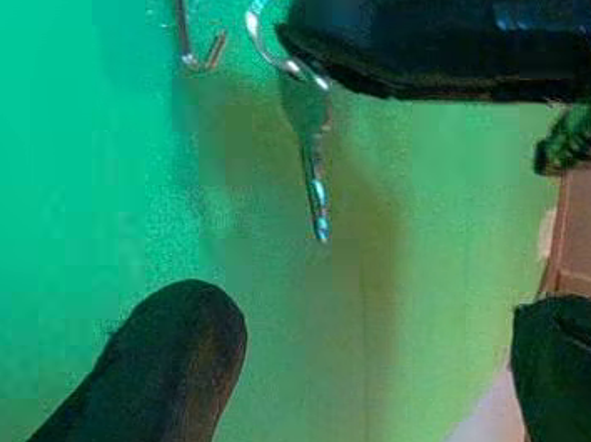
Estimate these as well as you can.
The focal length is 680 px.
Range to the key at x=309, y=149 in centimetres? Reply in plain English.
Its depth is about 22.9 centimetres.

The spot at x=156, y=412 vs the spot at x=433, y=427: is the first one farther from the camera?
no

depth from camera for the spot at x=550, y=339
Measure in centimetres. Reply in plain English.
Maybe 8.7 centimetres.

